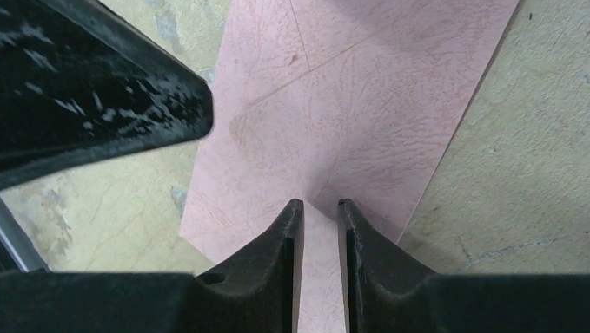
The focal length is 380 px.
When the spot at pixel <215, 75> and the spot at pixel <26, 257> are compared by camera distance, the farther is the spot at pixel <26, 257>.
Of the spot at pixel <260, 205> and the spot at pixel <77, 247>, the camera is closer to the spot at pixel <260, 205>.
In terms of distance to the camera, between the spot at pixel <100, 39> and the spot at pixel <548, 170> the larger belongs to the spot at pixel <548, 170>.
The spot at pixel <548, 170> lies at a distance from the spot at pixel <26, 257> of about 0.415 m.
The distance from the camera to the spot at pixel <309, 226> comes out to 0.164 m.
